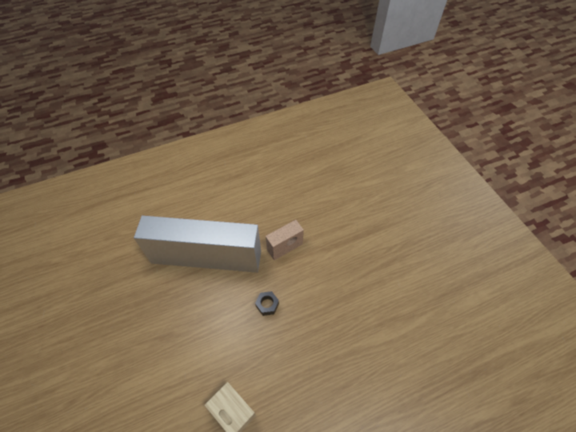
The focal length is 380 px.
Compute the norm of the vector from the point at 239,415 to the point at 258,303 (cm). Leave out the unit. 18.9
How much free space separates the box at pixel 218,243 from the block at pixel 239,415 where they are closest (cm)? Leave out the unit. 21.2
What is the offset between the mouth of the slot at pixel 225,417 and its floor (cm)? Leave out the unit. 0.9
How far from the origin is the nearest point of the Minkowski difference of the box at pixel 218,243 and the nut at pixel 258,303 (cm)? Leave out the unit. 5.0
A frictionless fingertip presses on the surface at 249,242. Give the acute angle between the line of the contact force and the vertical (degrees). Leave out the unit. 0
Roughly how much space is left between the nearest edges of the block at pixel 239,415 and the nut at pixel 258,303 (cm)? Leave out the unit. 13.1
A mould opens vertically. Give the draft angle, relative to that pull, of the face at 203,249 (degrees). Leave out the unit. 0
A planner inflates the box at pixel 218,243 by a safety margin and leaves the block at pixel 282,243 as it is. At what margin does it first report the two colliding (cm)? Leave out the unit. 1.2
